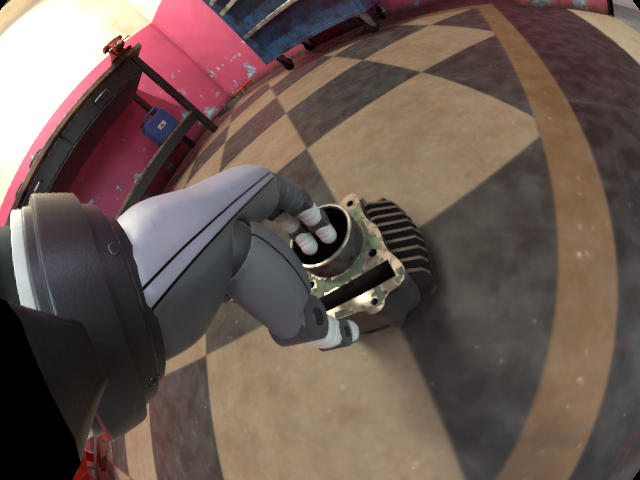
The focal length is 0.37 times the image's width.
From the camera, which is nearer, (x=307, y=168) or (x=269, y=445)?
(x=269, y=445)

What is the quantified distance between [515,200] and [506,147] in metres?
0.087

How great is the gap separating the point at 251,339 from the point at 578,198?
1.502ft

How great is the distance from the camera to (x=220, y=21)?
3.865ft

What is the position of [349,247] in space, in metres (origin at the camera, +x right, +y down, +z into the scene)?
(0.023, 0.006, 0.185)

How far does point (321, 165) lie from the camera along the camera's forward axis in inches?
16.83

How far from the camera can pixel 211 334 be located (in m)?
0.376

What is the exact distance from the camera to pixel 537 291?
0.147m

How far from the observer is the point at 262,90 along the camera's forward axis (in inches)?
50.29

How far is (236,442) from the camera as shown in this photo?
0.235m

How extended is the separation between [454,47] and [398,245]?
0.599 metres

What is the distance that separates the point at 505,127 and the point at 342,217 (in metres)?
0.276

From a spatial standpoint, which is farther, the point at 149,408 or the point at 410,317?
the point at 149,408

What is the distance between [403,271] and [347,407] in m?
0.153

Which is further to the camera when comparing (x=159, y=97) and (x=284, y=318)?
(x=159, y=97)

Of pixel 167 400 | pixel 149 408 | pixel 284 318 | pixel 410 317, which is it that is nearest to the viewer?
pixel 284 318

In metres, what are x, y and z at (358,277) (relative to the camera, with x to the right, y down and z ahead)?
(0.031, 0.030, 0.188)

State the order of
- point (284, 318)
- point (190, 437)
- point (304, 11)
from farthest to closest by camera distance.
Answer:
point (304, 11)
point (190, 437)
point (284, 318)

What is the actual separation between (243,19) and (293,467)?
1582 millimetres

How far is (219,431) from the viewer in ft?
0.847

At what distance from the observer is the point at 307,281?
9.1 cm

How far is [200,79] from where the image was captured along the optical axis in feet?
5.691

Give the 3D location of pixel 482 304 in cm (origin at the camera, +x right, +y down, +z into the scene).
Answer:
(14.9, 5.9, 17.6)
